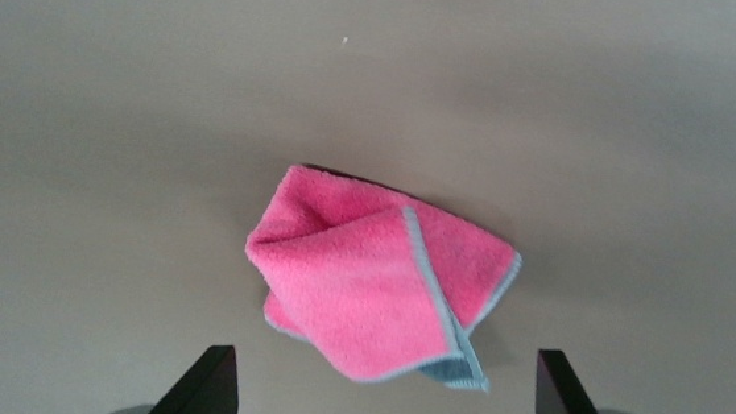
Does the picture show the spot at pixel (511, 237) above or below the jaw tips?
The spot at pixel (511, 237) appears above the jaw tips in the picture.
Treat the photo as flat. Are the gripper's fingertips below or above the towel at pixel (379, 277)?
In the photo, the gripper's fingertips are below the towel at pixel (379, 277).
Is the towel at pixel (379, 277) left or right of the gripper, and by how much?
It comes to 1.1cm left.
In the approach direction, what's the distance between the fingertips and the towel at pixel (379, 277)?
8.3cm forward.
